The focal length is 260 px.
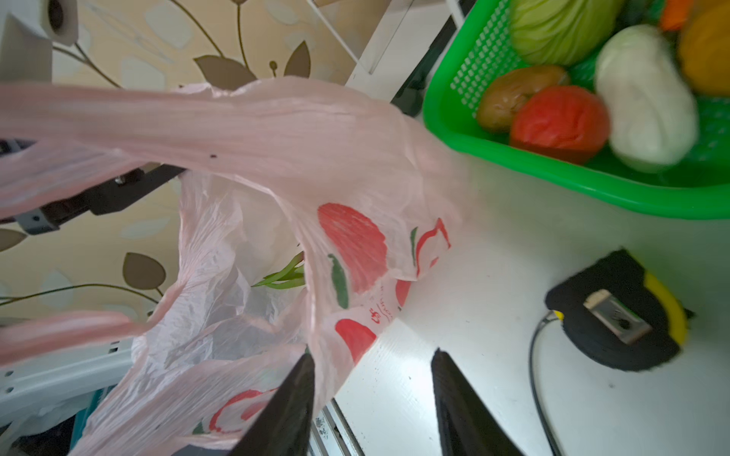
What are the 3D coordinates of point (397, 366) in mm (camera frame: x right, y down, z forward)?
(28, 163, 307)

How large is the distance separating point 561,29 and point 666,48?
0.257ft

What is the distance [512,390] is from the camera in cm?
23.3

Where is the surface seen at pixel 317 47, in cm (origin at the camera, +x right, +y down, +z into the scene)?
(-13.7, -39.1, 61.2)

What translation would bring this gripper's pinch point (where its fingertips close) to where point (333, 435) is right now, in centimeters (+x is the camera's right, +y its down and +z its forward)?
(-5.2, 20.9, 23.5)

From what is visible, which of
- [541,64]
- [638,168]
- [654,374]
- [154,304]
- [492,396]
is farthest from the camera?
[154,304]

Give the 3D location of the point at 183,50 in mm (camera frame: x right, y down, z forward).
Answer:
(-356, -299, 475)

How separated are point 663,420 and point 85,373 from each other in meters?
0.551

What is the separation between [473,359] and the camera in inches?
10.26

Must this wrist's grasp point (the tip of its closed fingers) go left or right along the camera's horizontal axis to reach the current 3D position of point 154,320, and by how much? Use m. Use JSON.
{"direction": "left", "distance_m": 0.170}

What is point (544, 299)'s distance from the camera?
24.0 centimetres

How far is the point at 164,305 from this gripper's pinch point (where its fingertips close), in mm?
200

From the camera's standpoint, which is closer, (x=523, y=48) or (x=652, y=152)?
(x=652, y=152)

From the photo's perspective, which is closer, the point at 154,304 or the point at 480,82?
the point at 480,82

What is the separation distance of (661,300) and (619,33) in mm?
224

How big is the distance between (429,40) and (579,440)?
544 mm

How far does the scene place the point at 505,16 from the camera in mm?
284

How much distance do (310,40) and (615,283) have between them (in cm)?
68.5

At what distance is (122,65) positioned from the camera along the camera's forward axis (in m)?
0.437

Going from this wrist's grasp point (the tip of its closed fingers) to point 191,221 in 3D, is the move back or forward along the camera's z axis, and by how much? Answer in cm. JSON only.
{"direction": "forward", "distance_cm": 11.0}

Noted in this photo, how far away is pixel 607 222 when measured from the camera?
229 mm

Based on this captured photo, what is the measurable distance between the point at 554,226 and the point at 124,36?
0.689 metres

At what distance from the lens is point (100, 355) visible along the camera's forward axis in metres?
0.310

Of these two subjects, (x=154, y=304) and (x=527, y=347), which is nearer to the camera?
(x=527, y=347)

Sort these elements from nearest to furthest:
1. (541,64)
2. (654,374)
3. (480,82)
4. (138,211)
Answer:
(654,374) < (541,64) < (480,82) < (138,211)

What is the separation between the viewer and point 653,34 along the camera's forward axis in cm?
21.1

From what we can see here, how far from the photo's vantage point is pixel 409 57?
1.599ft
